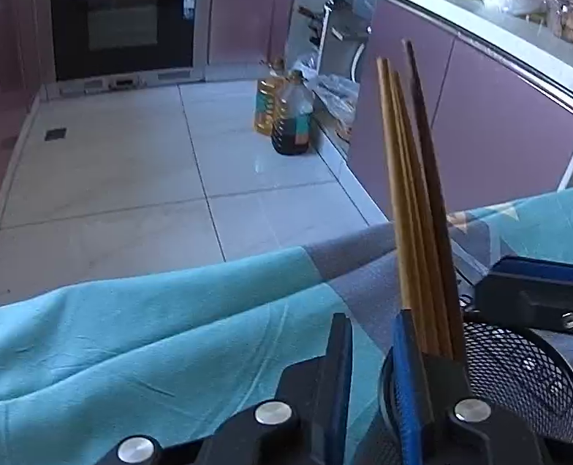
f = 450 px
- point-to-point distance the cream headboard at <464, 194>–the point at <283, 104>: Not found.
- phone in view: No.
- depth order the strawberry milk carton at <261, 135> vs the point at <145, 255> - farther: No strawberry milk carton in view.
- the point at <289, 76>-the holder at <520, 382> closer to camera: The holder at <520, 382>.
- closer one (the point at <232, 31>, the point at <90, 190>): The point at <90, 190>.
